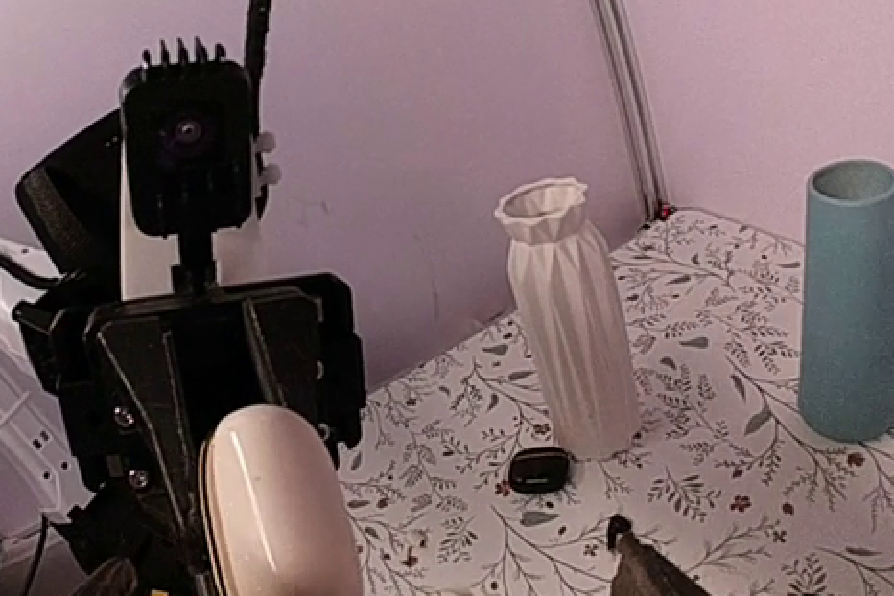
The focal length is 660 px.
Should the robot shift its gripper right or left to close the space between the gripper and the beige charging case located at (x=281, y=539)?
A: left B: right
A: left
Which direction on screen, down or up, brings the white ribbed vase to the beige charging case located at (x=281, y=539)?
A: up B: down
B: down
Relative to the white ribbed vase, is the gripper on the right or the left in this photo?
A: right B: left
B: left
